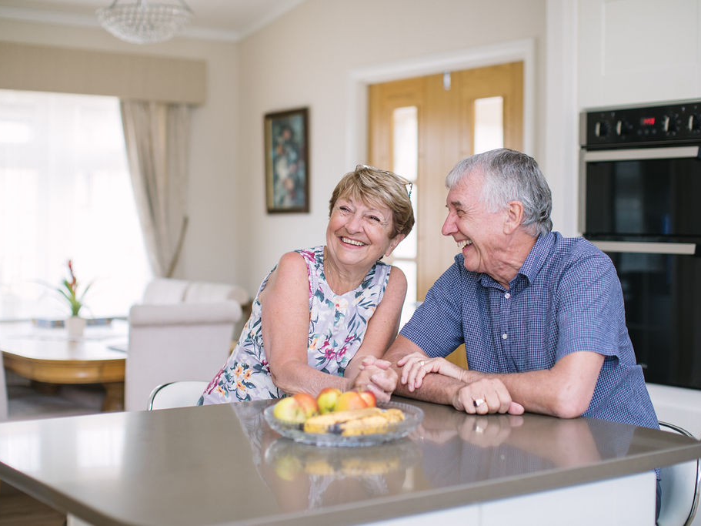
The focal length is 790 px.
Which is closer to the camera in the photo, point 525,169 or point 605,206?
point 525,169

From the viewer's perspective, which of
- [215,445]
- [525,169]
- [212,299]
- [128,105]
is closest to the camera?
[215,445]

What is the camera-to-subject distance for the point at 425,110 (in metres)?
4.60

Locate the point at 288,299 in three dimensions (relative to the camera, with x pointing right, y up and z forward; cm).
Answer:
(-15, -9, 193)

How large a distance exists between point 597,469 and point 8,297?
5.42m

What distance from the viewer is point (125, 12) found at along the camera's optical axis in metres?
4.31

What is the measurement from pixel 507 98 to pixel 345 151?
138cm

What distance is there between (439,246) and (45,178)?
10.4ft

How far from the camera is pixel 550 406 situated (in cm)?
154

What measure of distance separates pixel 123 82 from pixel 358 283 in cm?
455

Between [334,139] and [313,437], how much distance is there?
13.8 ft

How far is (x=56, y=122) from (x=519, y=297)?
5029 millimetres

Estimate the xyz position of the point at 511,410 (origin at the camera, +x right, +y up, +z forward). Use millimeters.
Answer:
(320, -293, 1565)

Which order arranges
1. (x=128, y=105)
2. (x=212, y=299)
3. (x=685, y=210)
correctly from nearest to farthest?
(x=685, y=210) → (x=212, y=299) → (x=128, y=105)

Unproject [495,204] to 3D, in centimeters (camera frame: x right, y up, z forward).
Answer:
(33, 13, 179)

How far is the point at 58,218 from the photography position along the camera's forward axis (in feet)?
19.6

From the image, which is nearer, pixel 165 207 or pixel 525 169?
pixel 525 169

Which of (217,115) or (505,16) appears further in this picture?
(217,115)

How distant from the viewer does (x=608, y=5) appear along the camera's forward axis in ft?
9.44

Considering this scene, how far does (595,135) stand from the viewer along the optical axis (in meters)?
2.92

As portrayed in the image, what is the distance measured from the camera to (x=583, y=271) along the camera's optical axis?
171 centimetres

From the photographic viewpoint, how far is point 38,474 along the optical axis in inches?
42.6

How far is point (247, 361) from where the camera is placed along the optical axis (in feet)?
6.67
